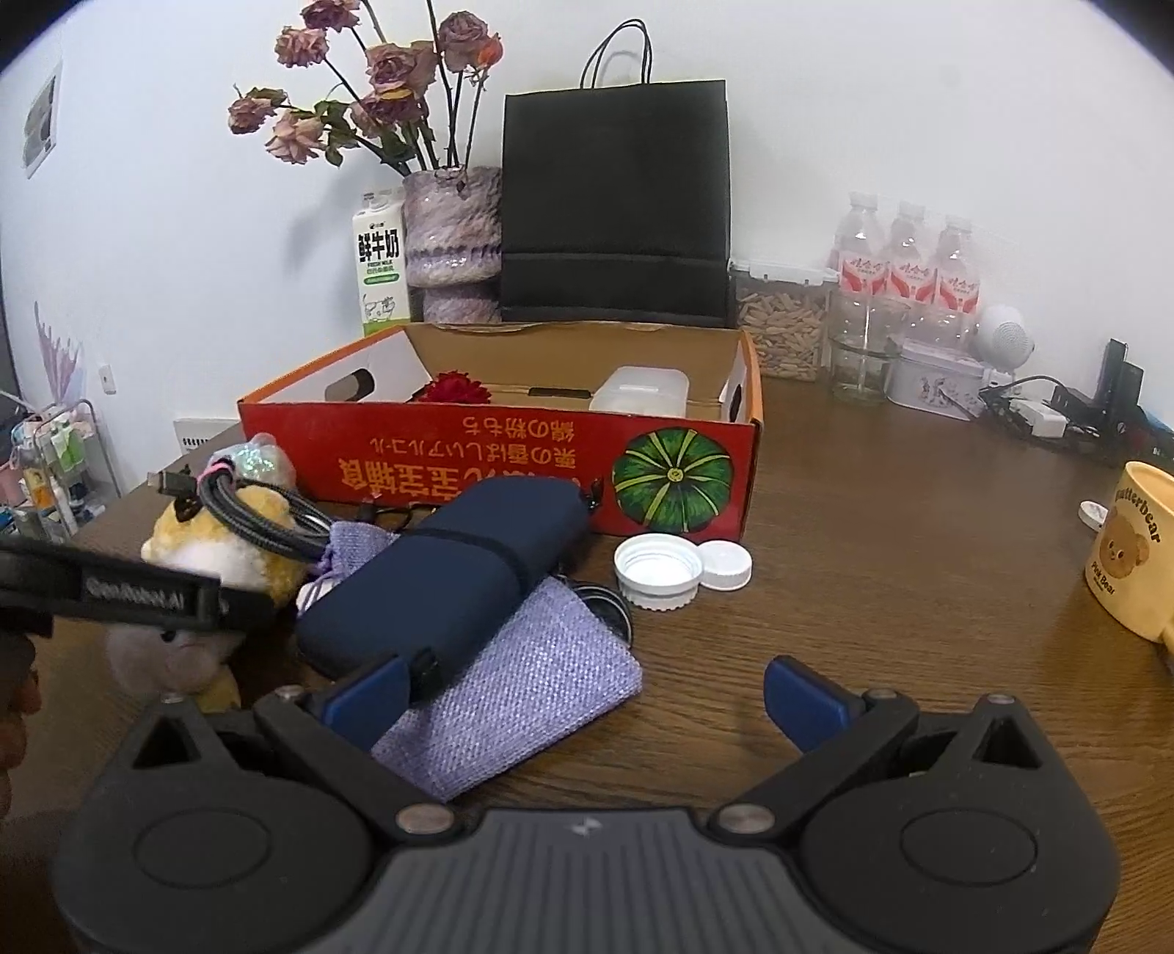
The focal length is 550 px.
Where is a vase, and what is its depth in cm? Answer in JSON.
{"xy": [452, 235], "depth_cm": 56.4}
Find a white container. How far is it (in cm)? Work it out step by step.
Position in the image: (639, 390)
Edges: (599, 387), (687, 394)
Span in the image = √((687 − 599)² + (394 − 387)²) = 88 px
Real span ≈ 6.4 cm
Depth = focal length × real span / span in the image = 550 × 6.4 / 88 = 40.0 cm
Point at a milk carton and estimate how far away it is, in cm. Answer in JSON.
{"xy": [382, 272], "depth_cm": 63.8}
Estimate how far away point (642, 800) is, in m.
0.165
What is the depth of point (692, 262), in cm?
51.8
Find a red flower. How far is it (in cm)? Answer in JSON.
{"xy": [456, 387], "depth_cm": 43.9}
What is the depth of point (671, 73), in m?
0.492
